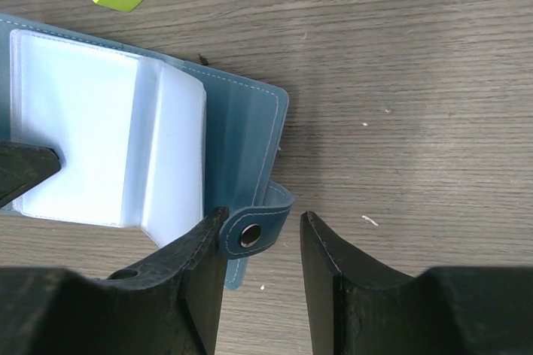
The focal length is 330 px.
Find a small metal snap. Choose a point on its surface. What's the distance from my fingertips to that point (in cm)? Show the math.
Where the fingertips would meet: at (263, 218), depth ≈ 14.9 cm
Small metal snap: at (249, 236), depth ≈ 12.8 cm
Ahead = object depth - fingertip depth = 12.8 - 14.9 = -2.1 cm
Right of the fingertips ≈ -0.5 cm
Down from the fingertips ≈ 0.5 cm
Distance = sqrt(ahead^2 + right^2 + down^2) = sqrt((-2.1)^2 + (-0.5)^2 + 0.5^2) = 2.2 cm
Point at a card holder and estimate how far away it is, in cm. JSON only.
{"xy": [248, 103], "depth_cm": 15.5}
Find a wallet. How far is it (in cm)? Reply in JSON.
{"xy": [176, 162], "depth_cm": 16.0}
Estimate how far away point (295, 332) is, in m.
0.203
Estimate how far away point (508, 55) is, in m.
0.141
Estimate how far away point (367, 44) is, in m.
0.151
